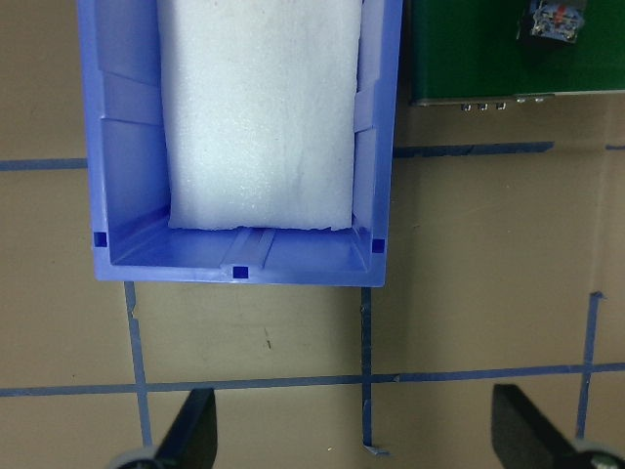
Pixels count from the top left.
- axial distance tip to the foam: 23.9 centimeters
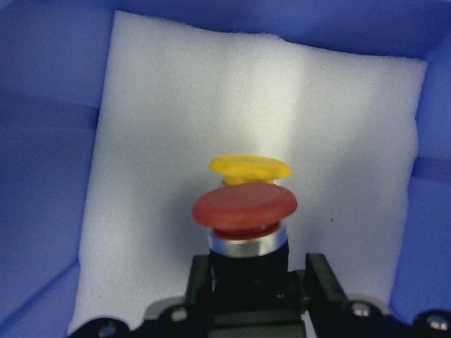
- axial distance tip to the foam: 5.7 centimeters
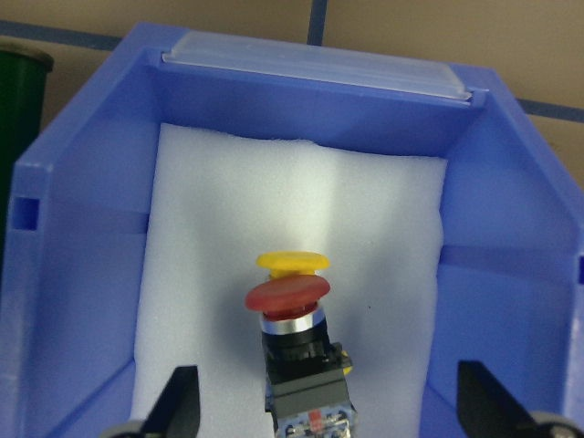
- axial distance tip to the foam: 9.3 centimeters
